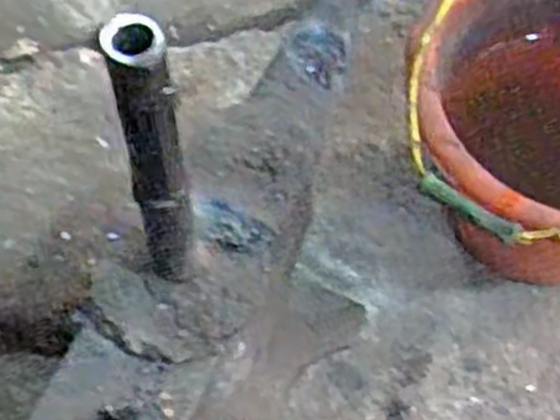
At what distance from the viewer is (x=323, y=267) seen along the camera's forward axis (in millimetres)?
764

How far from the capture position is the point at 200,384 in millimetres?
492

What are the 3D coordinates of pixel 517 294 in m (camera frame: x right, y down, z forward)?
(0.218, 0.077, 0.764)

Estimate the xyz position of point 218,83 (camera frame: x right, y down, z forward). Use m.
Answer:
(-0.061, -0.129, 0.889)

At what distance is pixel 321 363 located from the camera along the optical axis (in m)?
0.72

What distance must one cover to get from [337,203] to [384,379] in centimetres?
17.3

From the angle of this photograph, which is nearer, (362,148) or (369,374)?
(369,374)

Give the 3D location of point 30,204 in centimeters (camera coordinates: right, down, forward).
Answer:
(-23.1, -0.4, 81.7)

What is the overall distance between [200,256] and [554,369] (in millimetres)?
373

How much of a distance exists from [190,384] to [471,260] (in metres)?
0.37

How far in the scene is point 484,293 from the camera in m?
0.77

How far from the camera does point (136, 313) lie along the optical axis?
0.50 m

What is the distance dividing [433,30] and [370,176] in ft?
0.63

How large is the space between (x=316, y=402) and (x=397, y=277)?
0.454 feet

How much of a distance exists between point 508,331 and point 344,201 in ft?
0.63

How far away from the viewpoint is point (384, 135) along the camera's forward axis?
0.85 m

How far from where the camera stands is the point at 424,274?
2.532ft

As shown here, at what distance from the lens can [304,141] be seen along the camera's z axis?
0.58m

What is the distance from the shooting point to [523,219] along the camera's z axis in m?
0.59
